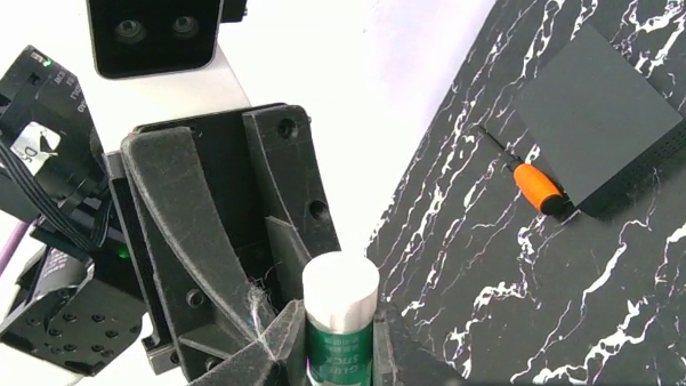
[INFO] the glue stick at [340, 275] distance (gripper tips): 2.3 cm
